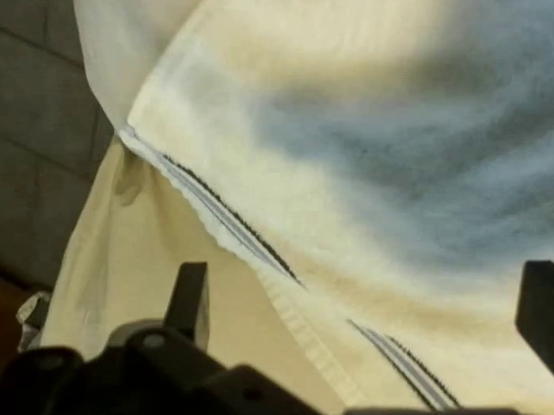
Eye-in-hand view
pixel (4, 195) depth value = 67 inches.
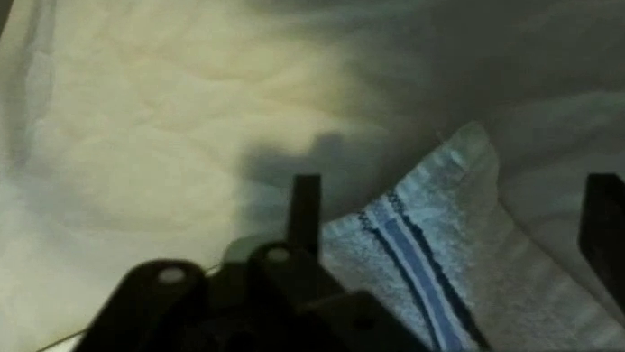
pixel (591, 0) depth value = 7 inches.
